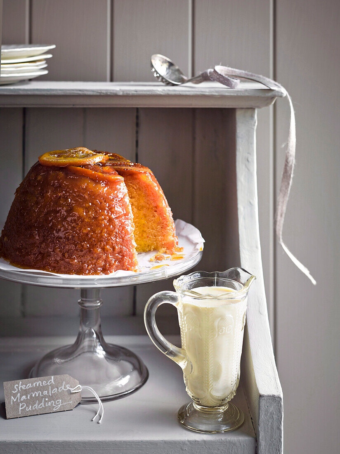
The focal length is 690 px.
Question: Can I get the width of the grey linen ribbon at (291, 145)? Reply in plain English.
Answer: I'd say 10 mm.

Question: Before I do anything, I need to know how wide the brown paper tag at (40, 396) is. Reply in plain English.
Answer: It's about 37 mm across.

Question: How long is the brown paper tag at (40, 396) in reality? Reply in plain English.
Answer: It's 78 mm long.

Question: the candied orange slice at (72, 157) vs the glass pitcher at (206, 344), which is bigger irl
Reply in plain English.
Answer: I think the glass pitcher.

Question: Which has the lower depth value, the brown paper tag at (40, 396) or the silver serving spoon at (180, 78)? Reply in plain English.
Answer: The brown paper tag is nearer the lens.

